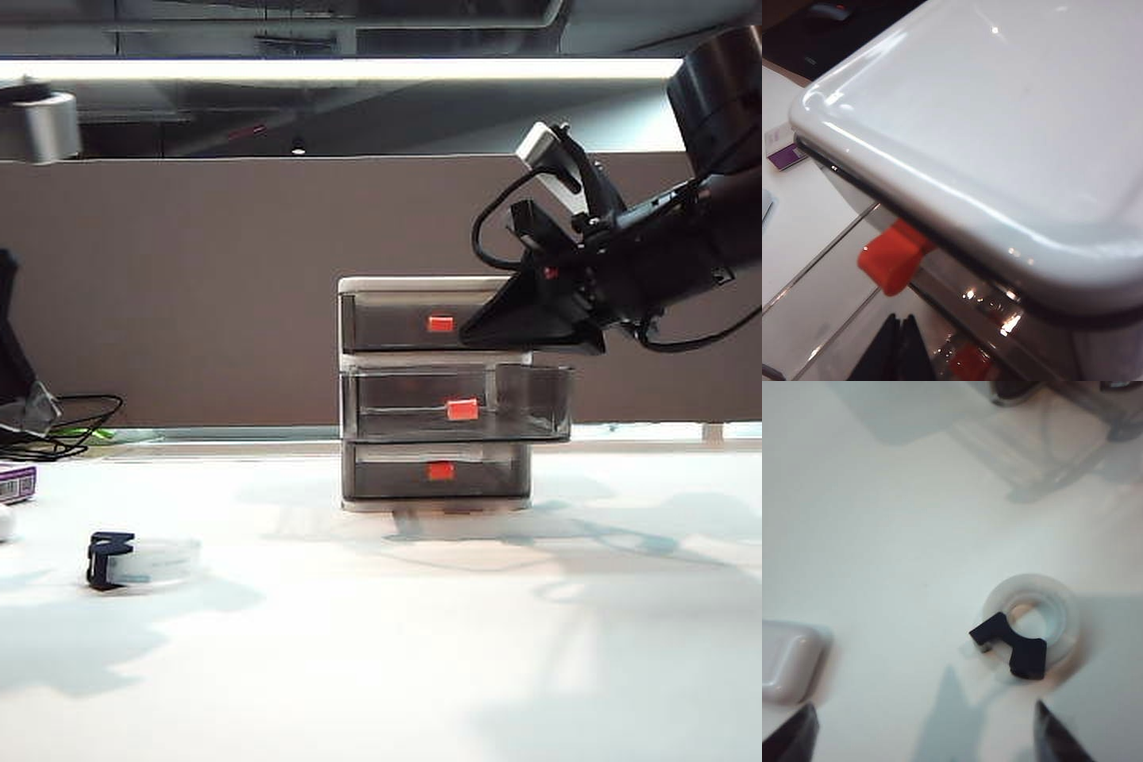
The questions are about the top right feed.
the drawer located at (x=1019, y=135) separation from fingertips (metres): 0.058
